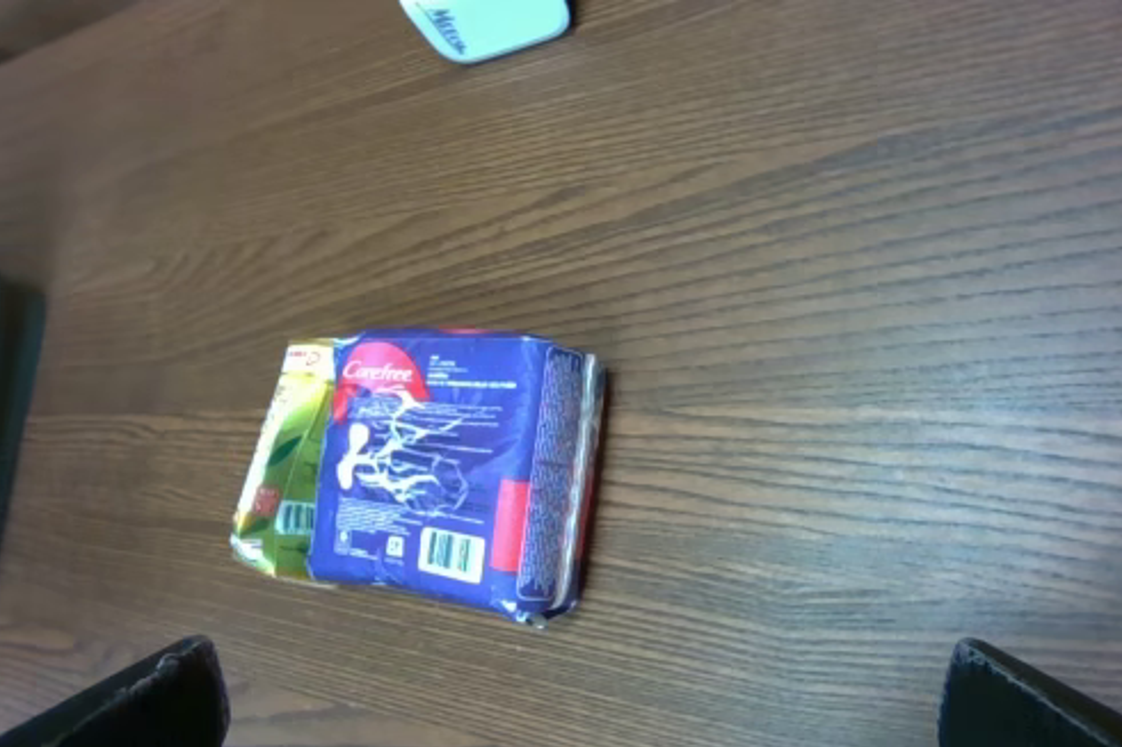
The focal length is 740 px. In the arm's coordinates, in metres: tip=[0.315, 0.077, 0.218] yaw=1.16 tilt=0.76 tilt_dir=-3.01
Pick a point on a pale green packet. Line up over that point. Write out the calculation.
Pale green packet: pixel (268, 537)
Going straight down, the gripper lands at: (837, 600)
Gap right in the image: about -0.263 m
Gap up in the image: about 0.026 m
Image right, in the arm's axes = (cos(yaw), sin(yaw)) = (cos(1.16), sin(1.16)) = (0.399, 0.917)
Image up, in the arm's axes = (-sin(yaw), cos(yaw)) = (-0.917, 0.399)
Move = gap right * image right + gap up * image up = -0.263 * (0.399, 0.917) + 0.026 * (-0.917, 0.399) = (-0.129, -0.231) m
Goal = tip + move = (0.315, 0.077) + (-0.129, -0.231) = (0.186, -0.154) m
Distance to move = sqrt((-0.129)^2 + (-0.231)^2) = 0.265 m
Already lined up (within 0.02 m)? 0.265 >= 0.02, so no
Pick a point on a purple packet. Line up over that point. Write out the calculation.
Purple packet: pixel (465, 407)
Going straight down, the gripper lands at: (837, 600)
Gap right in the image: about -0.145 m
Gap up in the image: about 0.082 m
Image right, in the arm's axes = (cos(yaw), sin(yaw)) = (cos(1.16), sin(1.16)) = (0.399, 0.917)
Image up, in the arm's axes = (-sin(yaw), cos(yaw)) = (-0.917, 0.399)
Move = gap right * image right + gap up * image up = -0.145 * (0.399, 0.917) + 0.082 * (-0.917, 0.399) = (-0.133, -0.100) m
Goal = tip + move = (0.315, 0.077) + (-0.133, -0.100) = (0.182, -0.023) m
Distance to move = sqrt((-0.133)^2 + (-0.100)^2) = 0.166 m
Already lined up (within 0.02 m)? 0.166 >= 0.02, so no
